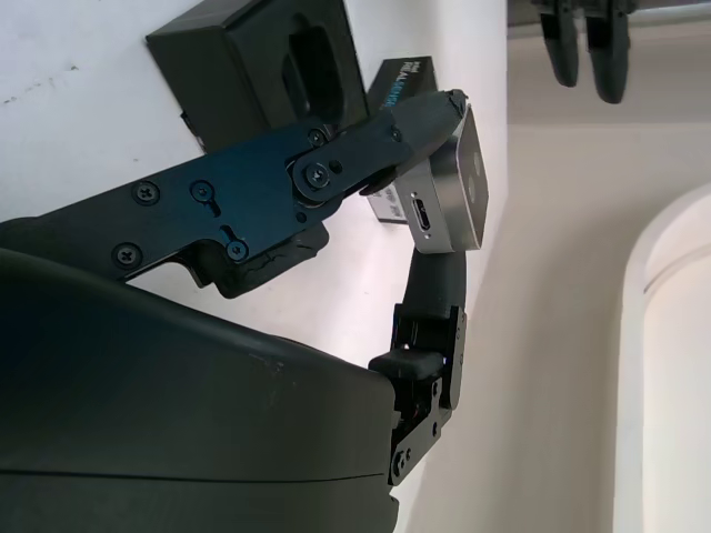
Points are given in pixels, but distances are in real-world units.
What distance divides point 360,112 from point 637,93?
154.2 centimetres

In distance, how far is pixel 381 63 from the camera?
1.091 feet

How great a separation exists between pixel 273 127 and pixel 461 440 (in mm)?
858

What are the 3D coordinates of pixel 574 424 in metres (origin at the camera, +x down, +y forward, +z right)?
(0.309, 0.850, 0.412)

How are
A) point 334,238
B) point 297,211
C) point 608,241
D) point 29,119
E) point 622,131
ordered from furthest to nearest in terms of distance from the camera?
point 622,131
point 608,241
point 334,238
point 29,119
point 297,211

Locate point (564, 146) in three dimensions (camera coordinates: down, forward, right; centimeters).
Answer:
(-38.5, 137.7, 63.5)

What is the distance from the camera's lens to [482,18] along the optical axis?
0.577 m

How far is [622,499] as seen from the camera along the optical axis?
0.630 metres

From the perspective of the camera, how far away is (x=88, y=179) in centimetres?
14.8

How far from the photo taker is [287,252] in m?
0.089

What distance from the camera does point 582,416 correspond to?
0.857 m

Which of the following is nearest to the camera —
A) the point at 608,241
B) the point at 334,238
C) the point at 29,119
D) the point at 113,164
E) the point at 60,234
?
the point at 60,234

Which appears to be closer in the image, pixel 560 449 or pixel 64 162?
pixel 64 162

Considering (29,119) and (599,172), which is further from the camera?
(599,172)

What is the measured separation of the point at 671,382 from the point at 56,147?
0.986 m

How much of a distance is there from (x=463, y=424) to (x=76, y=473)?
3.107 feet

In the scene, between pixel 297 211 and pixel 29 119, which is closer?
pixel 297 211

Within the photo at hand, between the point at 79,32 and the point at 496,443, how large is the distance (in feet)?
3.002

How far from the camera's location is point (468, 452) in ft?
2.846

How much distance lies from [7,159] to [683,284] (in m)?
1.172

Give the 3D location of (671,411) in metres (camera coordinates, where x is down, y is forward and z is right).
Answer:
(0.257, 0.770, 0.546)

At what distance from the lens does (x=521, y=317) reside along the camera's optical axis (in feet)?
3.473

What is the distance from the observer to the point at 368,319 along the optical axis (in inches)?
14.77
